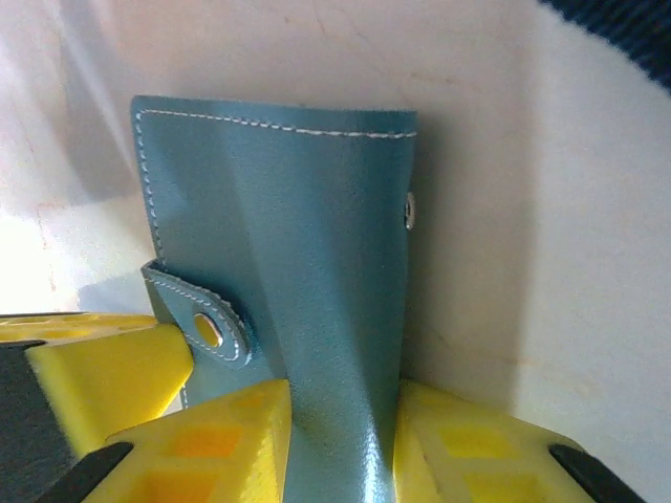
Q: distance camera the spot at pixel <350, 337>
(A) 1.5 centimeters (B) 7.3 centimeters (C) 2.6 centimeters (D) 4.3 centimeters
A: (B) 7.3 centimeters
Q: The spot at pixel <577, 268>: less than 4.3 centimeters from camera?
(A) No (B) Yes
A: (A) No
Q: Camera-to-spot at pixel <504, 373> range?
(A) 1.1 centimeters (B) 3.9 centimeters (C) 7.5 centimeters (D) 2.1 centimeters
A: (C) 7.5 centimeters
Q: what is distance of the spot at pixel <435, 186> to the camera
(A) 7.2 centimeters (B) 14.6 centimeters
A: (A) 7.2 centimeters
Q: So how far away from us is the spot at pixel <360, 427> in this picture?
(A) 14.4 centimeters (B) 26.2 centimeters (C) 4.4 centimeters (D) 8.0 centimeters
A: (D) 8.0 centimeters
